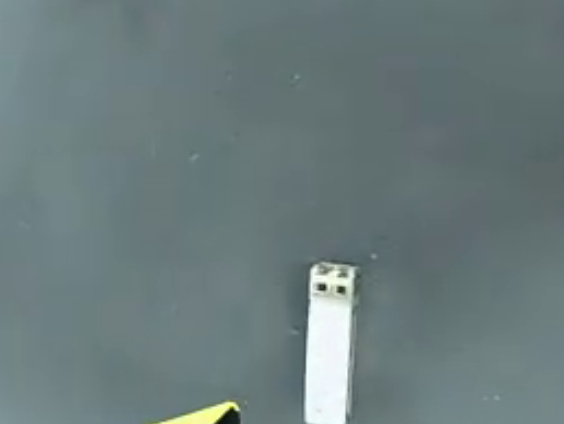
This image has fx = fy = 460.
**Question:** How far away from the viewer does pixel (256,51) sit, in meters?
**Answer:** 0.164

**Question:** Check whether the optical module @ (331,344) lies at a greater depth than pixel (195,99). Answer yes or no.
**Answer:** no

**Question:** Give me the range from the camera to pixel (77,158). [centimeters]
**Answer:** 19.2

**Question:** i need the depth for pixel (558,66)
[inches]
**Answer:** 5.0

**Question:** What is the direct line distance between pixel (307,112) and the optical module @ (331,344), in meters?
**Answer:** 0.078

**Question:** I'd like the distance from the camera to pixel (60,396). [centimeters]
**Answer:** 19.4

